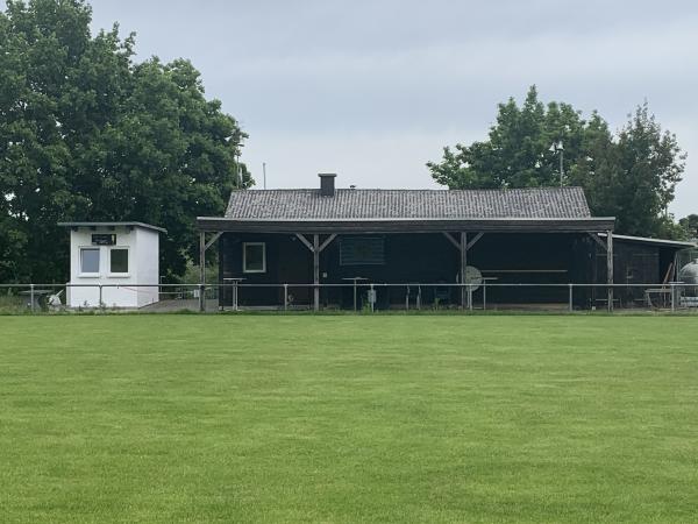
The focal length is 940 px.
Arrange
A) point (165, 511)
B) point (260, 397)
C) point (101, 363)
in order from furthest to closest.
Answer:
1. point (101, 363)
2. point (260, 397)
3. point (165, 511)

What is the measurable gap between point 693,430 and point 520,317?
666 inches

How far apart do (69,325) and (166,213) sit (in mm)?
17690

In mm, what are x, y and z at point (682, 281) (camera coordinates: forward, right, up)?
(33219, 11754, -677)

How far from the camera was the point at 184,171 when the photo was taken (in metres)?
41.0

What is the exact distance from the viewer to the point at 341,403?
9.42 m

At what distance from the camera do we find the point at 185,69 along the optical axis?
43.5 m

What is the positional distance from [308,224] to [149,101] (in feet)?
46.9

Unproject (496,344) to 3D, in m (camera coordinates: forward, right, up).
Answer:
(16.31, 2.55, -1.42)

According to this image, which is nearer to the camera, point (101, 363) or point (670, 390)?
point (670, 390)

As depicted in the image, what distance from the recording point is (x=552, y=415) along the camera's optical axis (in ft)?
28.7

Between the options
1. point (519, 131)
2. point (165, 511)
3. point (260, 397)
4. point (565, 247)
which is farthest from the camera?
point (519, 131)

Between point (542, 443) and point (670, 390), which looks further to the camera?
point (670, 390)

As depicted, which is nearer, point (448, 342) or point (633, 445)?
point (633, 445)

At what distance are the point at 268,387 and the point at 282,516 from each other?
5.18 m

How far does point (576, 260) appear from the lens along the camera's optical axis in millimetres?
30016

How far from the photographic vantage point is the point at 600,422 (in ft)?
27.5

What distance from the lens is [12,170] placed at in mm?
35219

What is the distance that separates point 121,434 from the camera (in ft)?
25.6

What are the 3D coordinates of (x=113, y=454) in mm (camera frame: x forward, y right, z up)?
(7066, -1767, -1444)

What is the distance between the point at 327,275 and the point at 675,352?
55.0ft

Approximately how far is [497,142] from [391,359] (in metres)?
41.5

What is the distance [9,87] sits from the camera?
35594 mm
